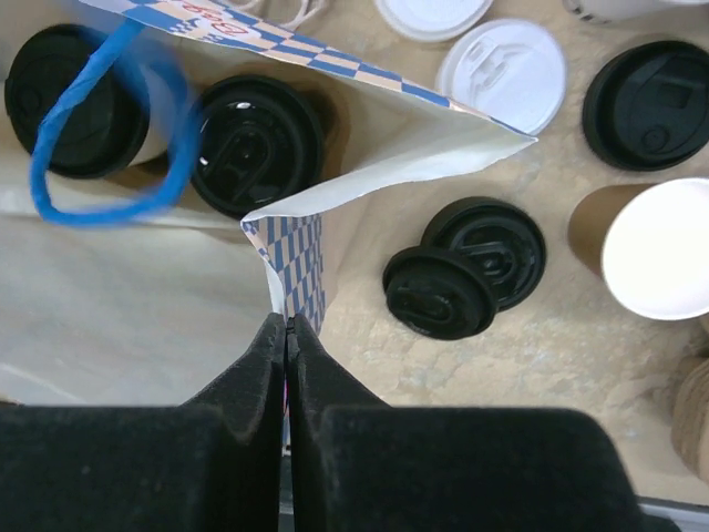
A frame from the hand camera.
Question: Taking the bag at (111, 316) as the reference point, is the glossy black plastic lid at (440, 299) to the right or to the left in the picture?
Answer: right

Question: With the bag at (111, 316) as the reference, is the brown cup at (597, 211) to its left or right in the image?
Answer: right

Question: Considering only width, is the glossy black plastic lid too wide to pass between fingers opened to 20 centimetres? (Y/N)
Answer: N

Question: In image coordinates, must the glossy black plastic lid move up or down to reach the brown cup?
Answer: up

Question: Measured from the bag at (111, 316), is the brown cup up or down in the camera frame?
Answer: up

